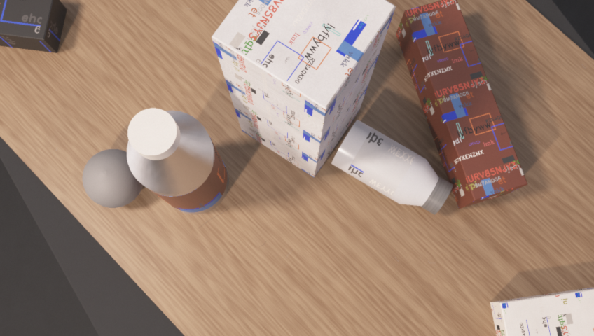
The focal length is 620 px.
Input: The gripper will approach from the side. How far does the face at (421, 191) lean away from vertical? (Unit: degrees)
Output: 55
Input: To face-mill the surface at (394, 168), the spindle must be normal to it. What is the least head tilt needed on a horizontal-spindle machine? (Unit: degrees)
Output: 80
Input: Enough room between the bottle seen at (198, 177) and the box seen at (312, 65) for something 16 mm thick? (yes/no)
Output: Yes
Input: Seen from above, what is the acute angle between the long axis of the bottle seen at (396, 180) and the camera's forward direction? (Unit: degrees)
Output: 60
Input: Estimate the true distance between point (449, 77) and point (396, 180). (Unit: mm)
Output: 97
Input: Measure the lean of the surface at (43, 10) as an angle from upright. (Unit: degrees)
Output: 90
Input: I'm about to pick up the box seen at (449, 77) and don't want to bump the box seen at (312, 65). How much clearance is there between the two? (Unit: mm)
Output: 55
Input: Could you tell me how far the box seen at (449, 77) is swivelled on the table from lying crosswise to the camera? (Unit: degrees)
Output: 73
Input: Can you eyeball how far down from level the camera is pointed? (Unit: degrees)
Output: 79
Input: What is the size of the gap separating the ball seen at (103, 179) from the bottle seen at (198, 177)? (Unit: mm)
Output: 11
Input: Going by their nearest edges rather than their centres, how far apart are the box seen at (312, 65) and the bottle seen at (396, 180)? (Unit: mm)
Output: 5
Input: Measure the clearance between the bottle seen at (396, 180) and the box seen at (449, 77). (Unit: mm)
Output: 5
